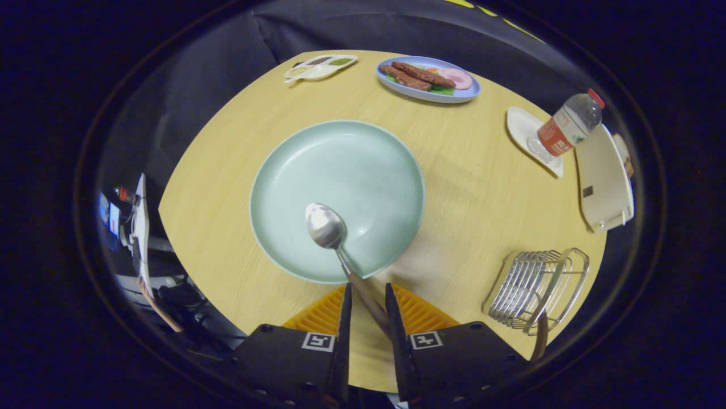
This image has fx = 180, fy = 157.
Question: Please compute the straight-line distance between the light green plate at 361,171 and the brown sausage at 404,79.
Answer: 21.4 cm

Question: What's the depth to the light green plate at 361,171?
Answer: 21.4 cm

